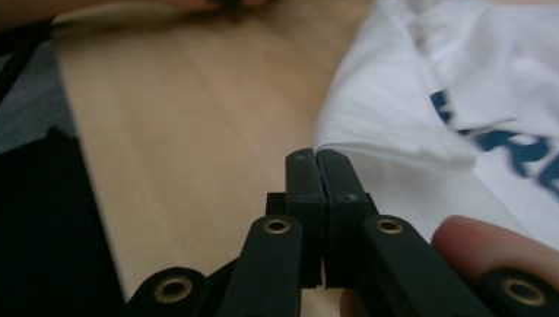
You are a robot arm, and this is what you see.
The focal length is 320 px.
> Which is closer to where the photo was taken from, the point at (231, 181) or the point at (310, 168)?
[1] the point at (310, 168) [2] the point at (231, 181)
1
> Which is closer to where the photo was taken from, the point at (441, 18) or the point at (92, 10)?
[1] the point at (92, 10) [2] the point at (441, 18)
2
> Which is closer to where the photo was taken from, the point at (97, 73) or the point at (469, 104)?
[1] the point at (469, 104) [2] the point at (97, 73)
1
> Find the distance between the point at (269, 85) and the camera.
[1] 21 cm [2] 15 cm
1
